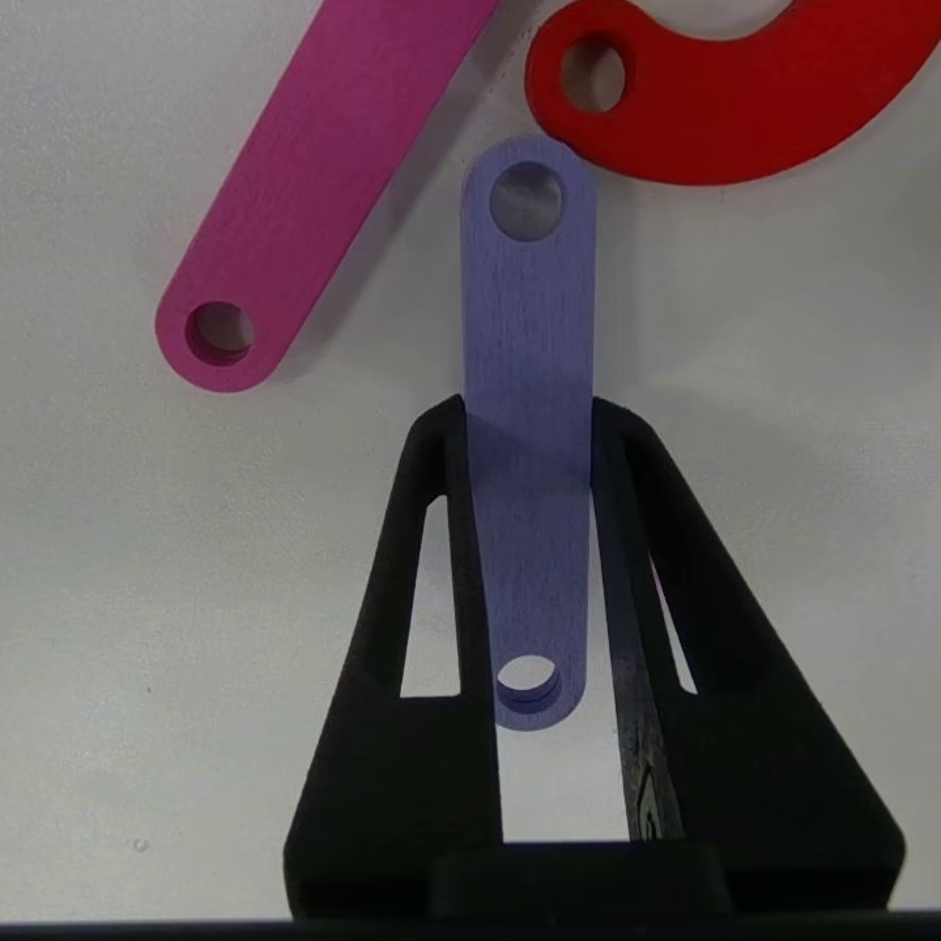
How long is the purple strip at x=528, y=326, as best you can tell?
8.5 centimetres
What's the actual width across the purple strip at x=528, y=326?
1.7 centimetres
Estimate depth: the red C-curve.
11.3 centimetres
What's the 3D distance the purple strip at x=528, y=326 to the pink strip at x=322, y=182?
3.4 centimetres
